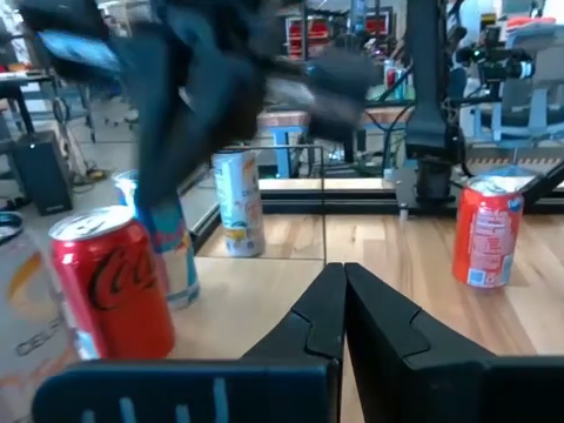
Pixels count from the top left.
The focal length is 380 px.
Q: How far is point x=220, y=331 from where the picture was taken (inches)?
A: Roughly 13.6 in
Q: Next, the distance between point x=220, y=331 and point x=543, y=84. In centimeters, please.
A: Roughly 283.3 cm
